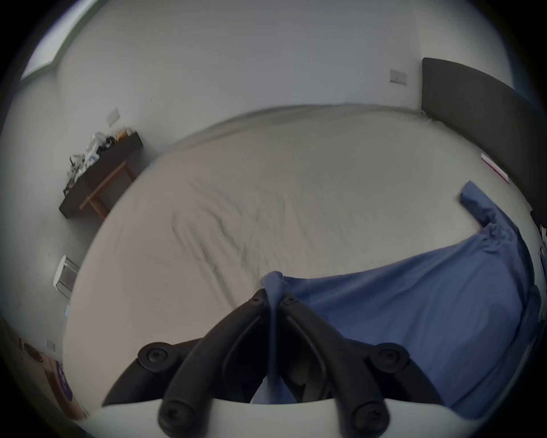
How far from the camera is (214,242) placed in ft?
0.844

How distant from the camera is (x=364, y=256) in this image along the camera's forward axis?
0.191 metres

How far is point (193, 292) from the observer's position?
0.201 metres

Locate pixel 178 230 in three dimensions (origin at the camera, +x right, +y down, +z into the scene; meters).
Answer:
(-0.194, 0.023, 0.294)

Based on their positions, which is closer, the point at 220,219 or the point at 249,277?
the point at 249,277

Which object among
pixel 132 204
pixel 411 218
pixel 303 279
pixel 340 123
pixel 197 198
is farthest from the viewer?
pixel 340 123

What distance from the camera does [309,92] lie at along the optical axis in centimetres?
81.2

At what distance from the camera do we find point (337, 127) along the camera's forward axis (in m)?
0.518

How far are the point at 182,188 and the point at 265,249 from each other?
0.338 metres

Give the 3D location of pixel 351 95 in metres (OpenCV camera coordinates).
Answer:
(0.525, -0.843, 0.803)

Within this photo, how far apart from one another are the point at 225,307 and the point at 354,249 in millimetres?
187

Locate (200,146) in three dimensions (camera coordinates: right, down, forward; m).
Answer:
(-0.350, -0.351, 0.673)

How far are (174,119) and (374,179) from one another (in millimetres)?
1250

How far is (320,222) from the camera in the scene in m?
0.245

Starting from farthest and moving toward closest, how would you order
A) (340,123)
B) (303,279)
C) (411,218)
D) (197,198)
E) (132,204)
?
(340,123), (132,204), (197,198), (411,218), (303,279)

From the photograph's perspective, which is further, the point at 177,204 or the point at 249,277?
the point at 177,204

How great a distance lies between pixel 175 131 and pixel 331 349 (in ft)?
4.438

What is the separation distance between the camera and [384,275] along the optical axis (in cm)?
15.8

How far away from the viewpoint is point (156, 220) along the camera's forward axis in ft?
1.109

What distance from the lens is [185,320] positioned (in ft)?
0.564

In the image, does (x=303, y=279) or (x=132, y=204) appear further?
(x=132, y=204)

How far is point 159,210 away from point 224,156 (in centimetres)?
26.8

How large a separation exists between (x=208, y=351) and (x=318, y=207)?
0.827ft
